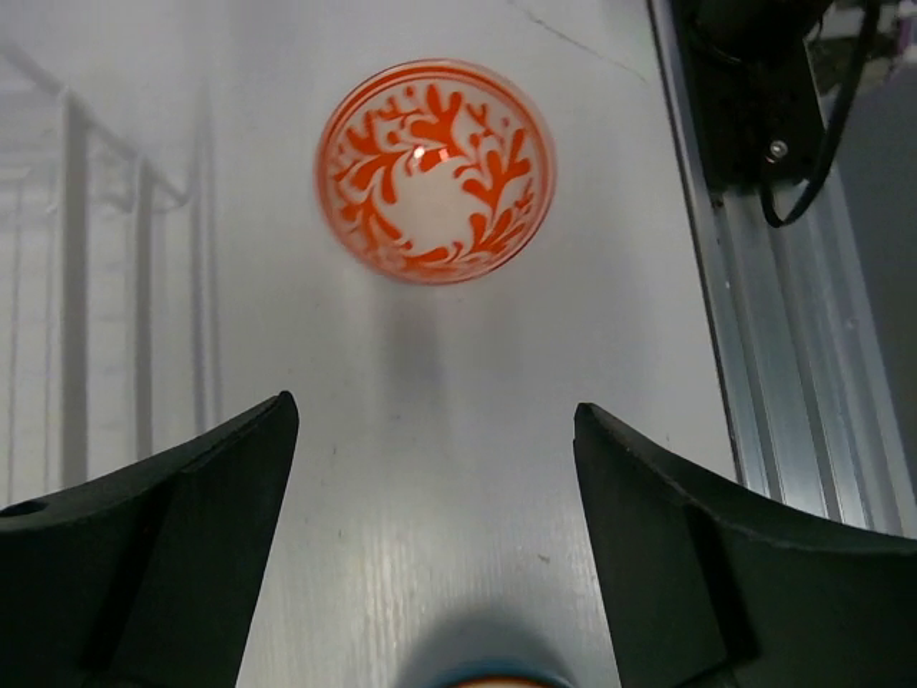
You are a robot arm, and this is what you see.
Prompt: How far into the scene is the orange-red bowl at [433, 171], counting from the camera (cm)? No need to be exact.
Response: 31

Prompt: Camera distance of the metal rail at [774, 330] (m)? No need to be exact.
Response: 0.31

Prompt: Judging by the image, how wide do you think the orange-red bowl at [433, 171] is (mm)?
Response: 113

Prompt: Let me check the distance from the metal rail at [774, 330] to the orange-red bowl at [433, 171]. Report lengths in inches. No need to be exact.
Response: 8

